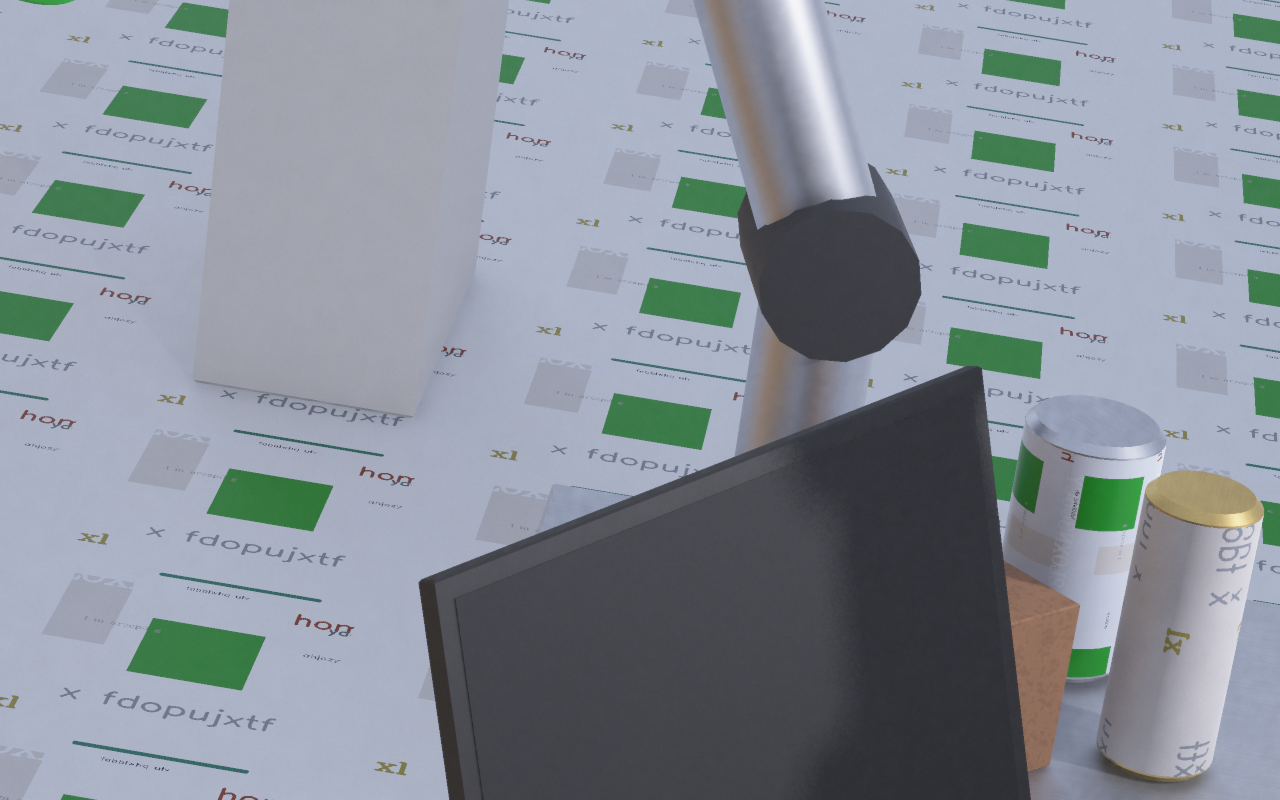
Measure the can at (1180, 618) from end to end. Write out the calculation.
True size ≈ 14.1 cm
Edges: (1148, 779), (1210, 473)
Size in the image = √((1210 − 1148)² + (779 − 473)²) = 312 px
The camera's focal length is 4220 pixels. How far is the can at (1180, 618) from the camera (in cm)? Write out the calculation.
Depth = focal length × true size / size in the image = 4220 × 14.1 / 312 = 190.7 cm
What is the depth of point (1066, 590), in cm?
195.2
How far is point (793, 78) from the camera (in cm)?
191.0
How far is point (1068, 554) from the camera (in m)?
1.945
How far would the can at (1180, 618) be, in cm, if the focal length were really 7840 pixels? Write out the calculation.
Depth = focal length × true size / size in the image = 7840 × 14.1 / 312 = 354.3 cm
